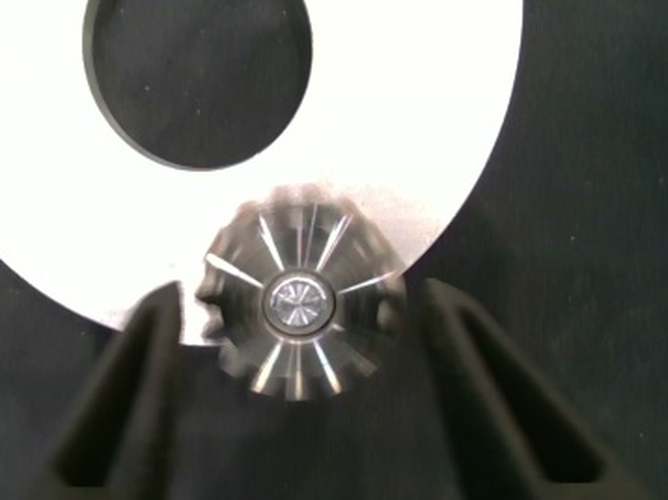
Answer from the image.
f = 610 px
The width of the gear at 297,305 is forty-one millimetres.
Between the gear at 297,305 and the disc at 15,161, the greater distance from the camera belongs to the disc.
